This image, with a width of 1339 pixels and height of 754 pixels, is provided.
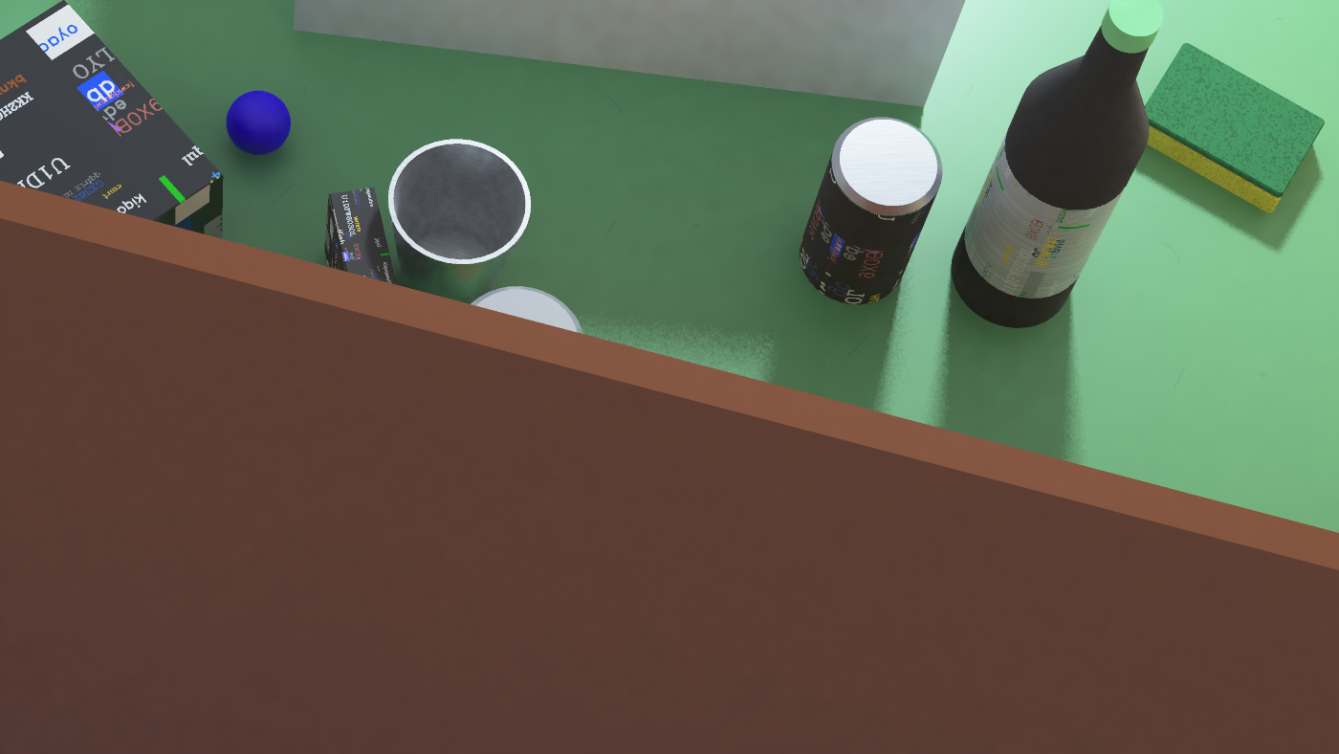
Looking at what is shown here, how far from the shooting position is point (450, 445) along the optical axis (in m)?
1.700

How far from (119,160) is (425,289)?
194 millimetres

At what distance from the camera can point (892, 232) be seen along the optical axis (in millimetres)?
1910

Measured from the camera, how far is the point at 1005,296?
6.469 ft

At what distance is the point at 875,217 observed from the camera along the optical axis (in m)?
1.895

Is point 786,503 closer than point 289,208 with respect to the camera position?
Yes

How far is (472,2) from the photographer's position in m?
1.990

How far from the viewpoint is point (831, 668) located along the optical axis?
184.5cm

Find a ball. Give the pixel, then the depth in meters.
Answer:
(258, 122), 1.957 meters

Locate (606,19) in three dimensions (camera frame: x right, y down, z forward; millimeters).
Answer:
(-38, -219, 1998)

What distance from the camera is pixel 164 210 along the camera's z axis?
6.132 ft

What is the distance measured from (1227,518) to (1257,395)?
415mm

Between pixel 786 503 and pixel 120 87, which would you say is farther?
pixel 120 87

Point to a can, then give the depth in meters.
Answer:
[869, 210], 1.890 meters

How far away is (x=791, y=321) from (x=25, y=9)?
0.511 m

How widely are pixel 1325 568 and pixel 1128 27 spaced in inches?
12.87

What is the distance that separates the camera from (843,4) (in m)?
1.967

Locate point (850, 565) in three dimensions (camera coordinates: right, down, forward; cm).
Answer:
(9.6, 9.9, 171.9)

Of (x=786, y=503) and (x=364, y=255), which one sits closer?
(x=786, y=503)
